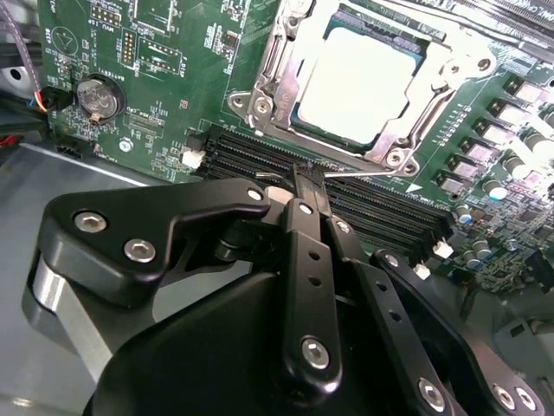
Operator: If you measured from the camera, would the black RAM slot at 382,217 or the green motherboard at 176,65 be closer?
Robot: Between the black RAM slot at 382,217 and the green motherboard at 176,65, the lens is nearest to the green motherboard.
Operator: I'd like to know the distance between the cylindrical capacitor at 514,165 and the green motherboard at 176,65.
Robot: The direct distance between the cylindrical capacitor at 514,165 and the green motherboard at 176,65 works out to 16.8 centimetres.
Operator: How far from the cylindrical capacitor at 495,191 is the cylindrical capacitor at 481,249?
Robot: The distance from the cylindrical capacitor at 481,249 to the cylindrical capacitor at 495,191 is 4.2 centimetres.
